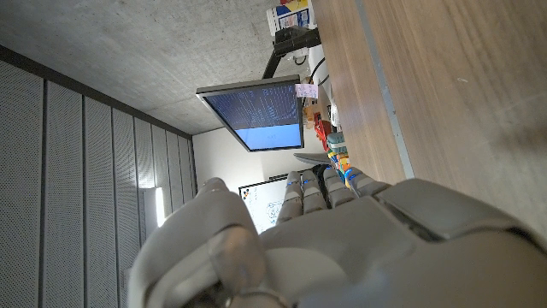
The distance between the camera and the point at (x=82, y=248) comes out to 3.8 feet.
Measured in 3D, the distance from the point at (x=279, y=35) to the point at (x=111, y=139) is 5.0 feet.
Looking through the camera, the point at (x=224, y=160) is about 8.3 feet away.
